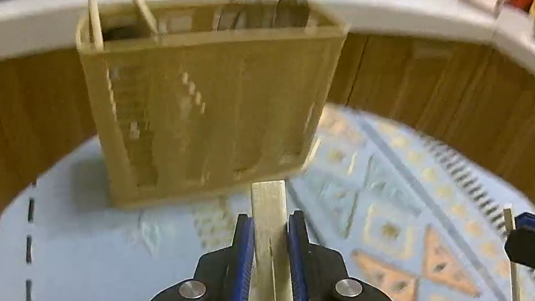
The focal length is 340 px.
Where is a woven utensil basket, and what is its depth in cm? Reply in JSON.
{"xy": [197, 108], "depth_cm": 21.8}
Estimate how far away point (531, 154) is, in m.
0.68
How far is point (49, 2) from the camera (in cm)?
30.4
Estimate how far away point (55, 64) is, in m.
0.34
